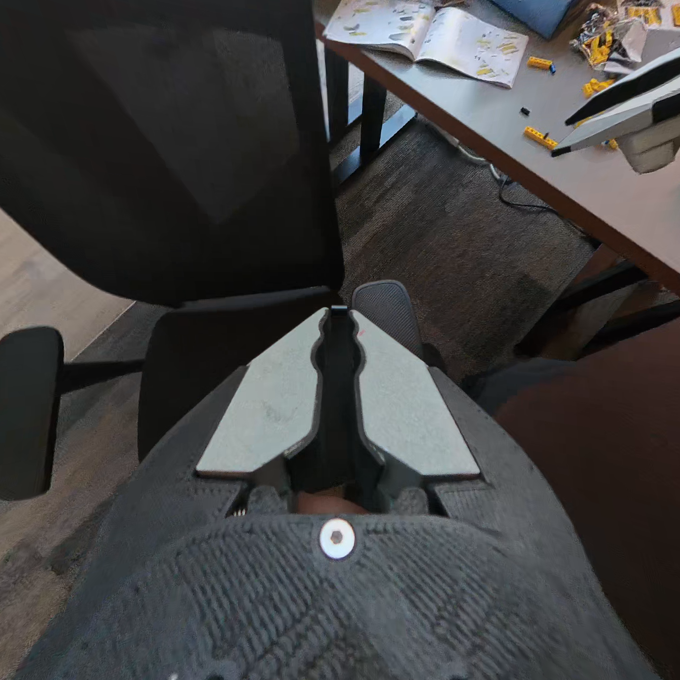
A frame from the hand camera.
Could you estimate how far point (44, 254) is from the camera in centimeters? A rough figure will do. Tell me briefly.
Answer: Approximately 123 centimetres.
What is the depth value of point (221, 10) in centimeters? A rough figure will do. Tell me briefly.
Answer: Looks like 25 centimetres.
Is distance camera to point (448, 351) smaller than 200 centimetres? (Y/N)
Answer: Y
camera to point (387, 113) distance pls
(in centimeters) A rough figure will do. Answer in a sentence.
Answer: I'd say 132 centimetres.
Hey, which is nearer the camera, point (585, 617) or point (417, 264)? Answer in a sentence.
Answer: Point (585, 617) is nearer the lens.
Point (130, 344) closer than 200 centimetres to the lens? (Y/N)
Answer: Y
